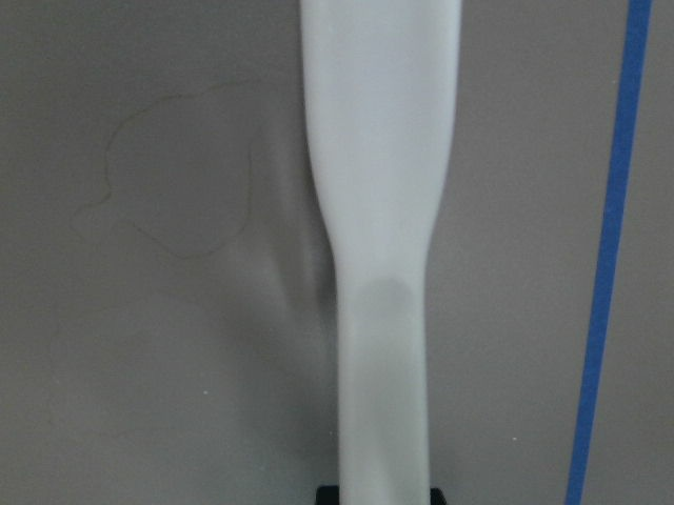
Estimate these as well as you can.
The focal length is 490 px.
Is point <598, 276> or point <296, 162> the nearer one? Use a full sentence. Of point <598, 276> and point <296, 162>, the lower depth value goes to point <296, 162>.
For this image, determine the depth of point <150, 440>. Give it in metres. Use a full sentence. Point <150, 440> lies at roughly 0.256m from the camera.
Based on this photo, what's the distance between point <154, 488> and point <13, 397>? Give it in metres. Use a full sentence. A straight line from point <154, 488> to point <13, 397> would be 0.088m long.
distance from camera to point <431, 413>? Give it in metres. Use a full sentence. From the lens, point <431, 413> is about 0.265m away.
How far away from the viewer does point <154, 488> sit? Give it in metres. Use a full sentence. From the lens, point <154, 488> is about 0.267m away.
